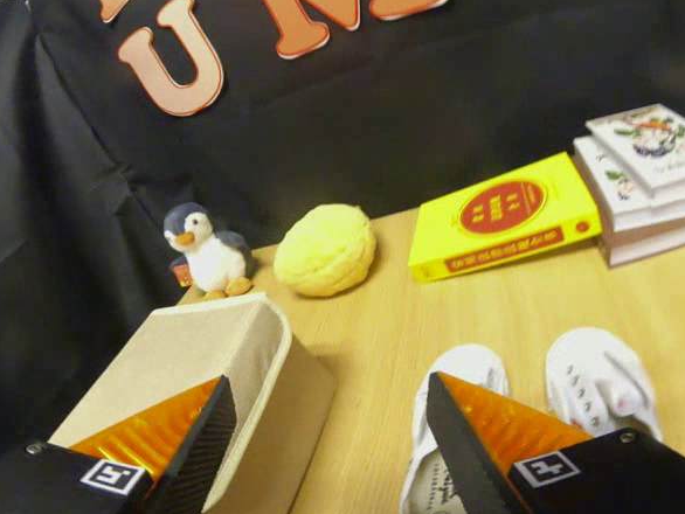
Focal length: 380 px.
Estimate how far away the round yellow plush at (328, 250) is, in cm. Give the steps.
Real size ≈ 14.5 cm
Endpoints: (277, 250), (374, 250)
Apparent size = 374 − 277 = 97 px
Distance from the camera = focal length × real size ÷ apparent size = 380 × 14.5 ÷ 97 = 56.8 cm
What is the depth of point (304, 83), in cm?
73.0
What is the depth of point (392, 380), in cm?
39.7
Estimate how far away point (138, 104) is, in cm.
91.5
